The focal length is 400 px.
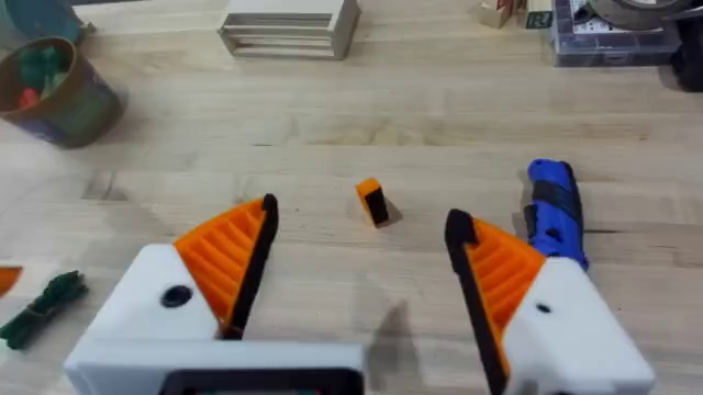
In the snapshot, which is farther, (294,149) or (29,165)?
(29,165)

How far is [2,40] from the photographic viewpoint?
2.141ft

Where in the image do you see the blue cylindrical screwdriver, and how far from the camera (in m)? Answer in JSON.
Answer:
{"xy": [554, 212], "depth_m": 0.393}

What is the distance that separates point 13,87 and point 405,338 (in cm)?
64.2

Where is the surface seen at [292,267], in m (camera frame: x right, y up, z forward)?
(-0.072, -0.086, 0.455)

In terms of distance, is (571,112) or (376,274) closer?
(376,274)

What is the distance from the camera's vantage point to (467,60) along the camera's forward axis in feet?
1.784

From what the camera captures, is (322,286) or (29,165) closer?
(322,286)

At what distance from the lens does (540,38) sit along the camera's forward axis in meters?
0.539

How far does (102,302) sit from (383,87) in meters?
0.443

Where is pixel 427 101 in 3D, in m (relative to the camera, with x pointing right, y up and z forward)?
(0.093, 0.118, 0.525)

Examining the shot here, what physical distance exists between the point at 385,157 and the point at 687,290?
329mm

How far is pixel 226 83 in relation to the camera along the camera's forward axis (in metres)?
0.606

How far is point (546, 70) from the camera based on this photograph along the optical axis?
0.515 metres

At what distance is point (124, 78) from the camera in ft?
2.147

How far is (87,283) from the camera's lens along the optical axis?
493mm

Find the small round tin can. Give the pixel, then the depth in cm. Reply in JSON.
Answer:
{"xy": [57, 93], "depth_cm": 52.0}

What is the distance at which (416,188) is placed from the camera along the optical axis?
1.548 ft

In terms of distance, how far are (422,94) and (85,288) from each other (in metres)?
0.487
